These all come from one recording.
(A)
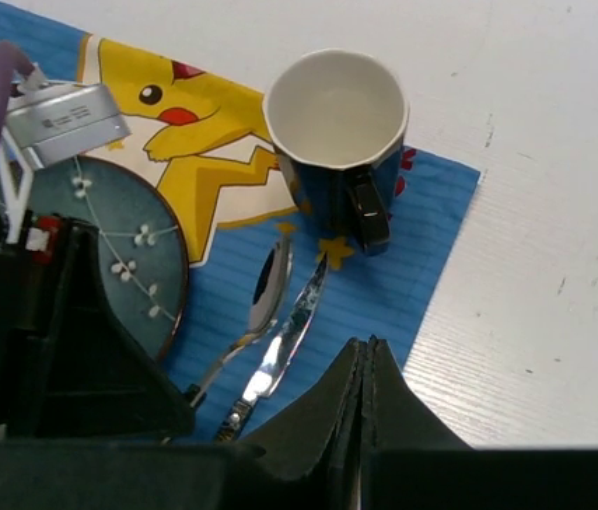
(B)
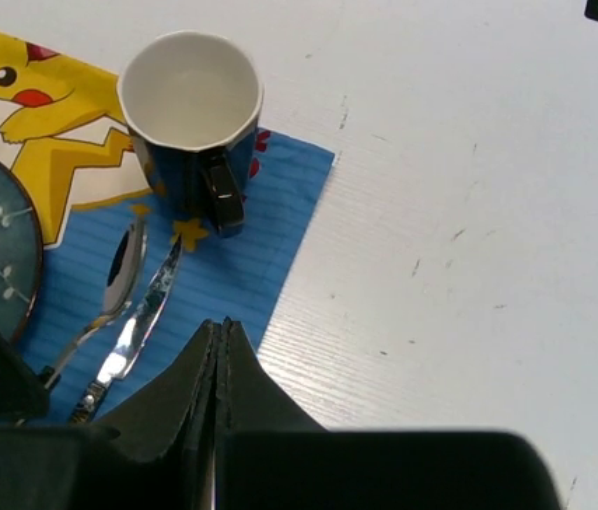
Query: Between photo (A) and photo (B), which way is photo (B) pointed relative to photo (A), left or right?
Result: Right
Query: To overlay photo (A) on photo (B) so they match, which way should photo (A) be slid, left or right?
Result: Left
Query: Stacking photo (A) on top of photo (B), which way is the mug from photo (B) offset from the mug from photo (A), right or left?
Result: Left
